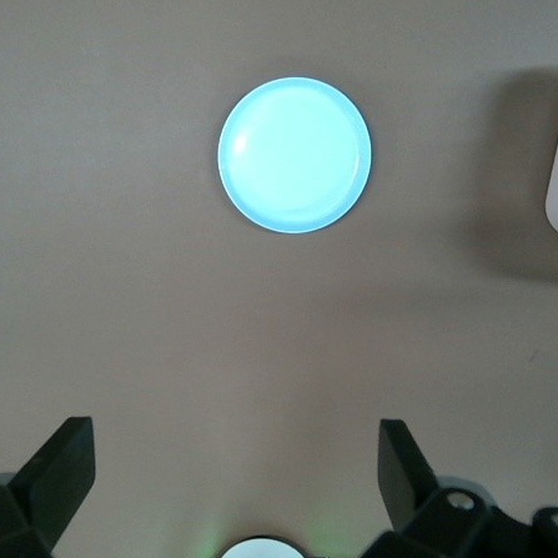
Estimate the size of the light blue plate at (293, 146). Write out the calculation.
Real size: about 18.5 cm
Opposite edges: (294, 78), (294, 232)
Apparent size = 232 - 78 = 154 px
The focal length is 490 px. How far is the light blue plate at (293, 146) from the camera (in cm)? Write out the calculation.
Distance = focal length * real size / apparent size = 490 * 18.5 / 154 = 58.9 cm
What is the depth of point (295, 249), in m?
0.629
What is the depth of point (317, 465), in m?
0.688
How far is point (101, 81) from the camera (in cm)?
59.8
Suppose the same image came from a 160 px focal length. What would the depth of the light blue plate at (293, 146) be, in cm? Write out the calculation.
Distance = focal length * real size / apparent size = 160 * 18.5 / 154 = 19.2 cm
